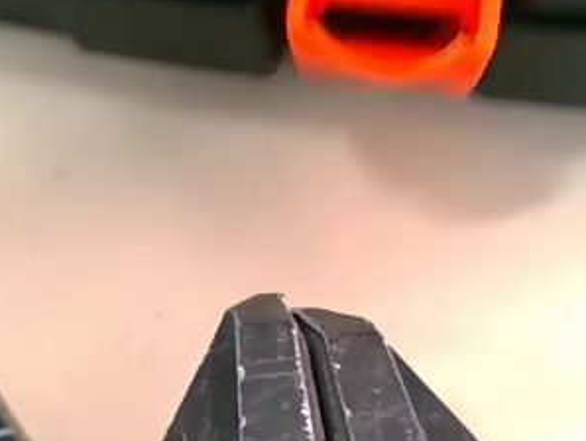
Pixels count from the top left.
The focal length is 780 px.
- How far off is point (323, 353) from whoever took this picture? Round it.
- Depth: 8 centimetres.
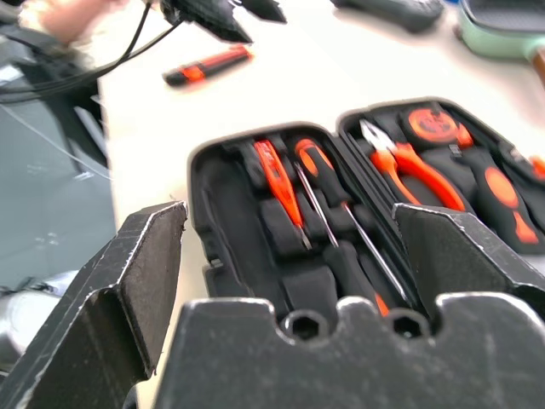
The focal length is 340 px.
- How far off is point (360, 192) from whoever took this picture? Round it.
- Depth: 28 centimetres.
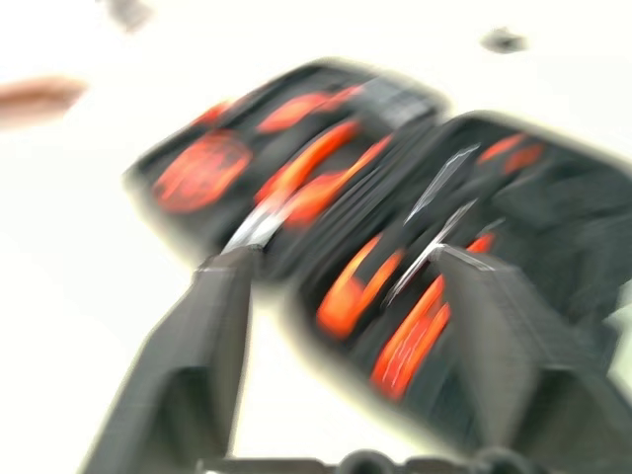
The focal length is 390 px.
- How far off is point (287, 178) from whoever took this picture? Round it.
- Depth: 26 centimetres.
